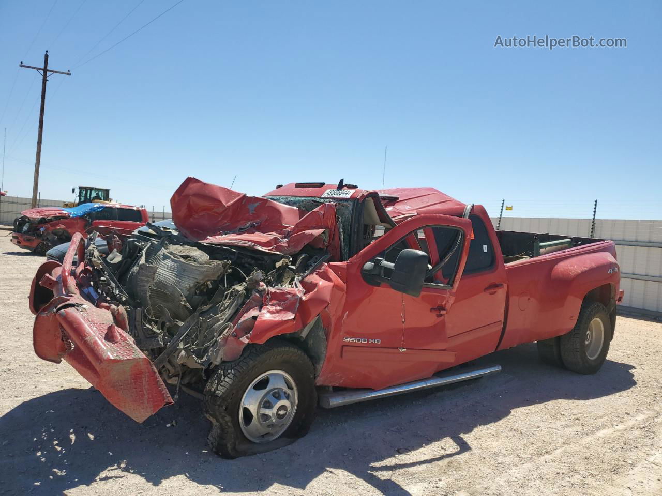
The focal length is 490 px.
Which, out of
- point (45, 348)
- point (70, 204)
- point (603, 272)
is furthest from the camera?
point (70, 204)

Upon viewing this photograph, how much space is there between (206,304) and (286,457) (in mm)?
1265

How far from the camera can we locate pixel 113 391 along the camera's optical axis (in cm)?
297

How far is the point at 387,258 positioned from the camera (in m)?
4.18

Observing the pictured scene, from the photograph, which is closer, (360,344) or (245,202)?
(360,344)

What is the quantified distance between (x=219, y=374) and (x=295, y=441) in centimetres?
88

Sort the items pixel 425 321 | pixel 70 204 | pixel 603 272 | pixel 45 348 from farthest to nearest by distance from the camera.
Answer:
pixel 70 204
pixel 603 272
pixel 425 321
pixel 45 348

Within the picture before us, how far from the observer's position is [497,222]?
14477 millimetres

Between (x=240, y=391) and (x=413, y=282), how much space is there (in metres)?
1.40

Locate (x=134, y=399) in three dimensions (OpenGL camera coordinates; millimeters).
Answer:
(-1200, -922, -3016)

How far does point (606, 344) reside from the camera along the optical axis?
6297 mm

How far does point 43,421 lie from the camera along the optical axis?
382 cm

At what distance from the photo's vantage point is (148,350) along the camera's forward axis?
11.8ft

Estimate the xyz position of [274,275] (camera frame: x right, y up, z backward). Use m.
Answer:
(-0.43, -0.21, -3.77)

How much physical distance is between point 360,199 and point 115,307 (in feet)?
7.05

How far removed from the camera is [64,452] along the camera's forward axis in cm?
340

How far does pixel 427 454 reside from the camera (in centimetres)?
383

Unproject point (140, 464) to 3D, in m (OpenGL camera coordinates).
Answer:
(-1.27, -1.45, -3.32)

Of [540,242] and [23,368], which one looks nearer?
[23,368]

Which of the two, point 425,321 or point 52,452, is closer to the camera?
point 52,452

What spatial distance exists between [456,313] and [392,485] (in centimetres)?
177

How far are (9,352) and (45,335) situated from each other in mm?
2423

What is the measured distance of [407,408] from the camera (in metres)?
4.67
